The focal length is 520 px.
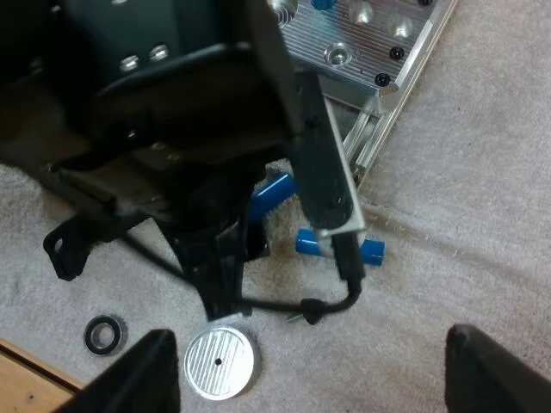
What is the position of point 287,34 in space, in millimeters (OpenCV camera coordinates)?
(4, -133, 388)

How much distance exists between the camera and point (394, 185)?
1.325ft

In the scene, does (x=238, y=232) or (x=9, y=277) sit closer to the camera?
(x=238, y=232)

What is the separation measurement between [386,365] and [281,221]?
5.16 inches

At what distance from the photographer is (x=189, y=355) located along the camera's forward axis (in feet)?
1.207

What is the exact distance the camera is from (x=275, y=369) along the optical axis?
38.3cm

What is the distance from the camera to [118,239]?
429mm

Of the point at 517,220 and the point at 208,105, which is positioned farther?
the point at 517,220

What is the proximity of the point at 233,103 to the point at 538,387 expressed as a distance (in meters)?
0.131

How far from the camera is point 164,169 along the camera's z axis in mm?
221

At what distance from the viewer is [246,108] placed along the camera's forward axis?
0.186 m

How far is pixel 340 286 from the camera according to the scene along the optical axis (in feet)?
1.280

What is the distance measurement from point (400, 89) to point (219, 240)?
177 millimetres

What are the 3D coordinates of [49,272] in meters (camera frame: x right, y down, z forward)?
(-0.189, 0.047, 0.431)

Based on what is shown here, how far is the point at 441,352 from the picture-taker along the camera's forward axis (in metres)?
0.367

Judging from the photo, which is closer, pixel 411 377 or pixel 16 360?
pixel 411 377

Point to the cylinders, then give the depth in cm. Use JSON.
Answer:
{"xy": [372, 252], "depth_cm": 37.8}

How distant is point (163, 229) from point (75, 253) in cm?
16.2
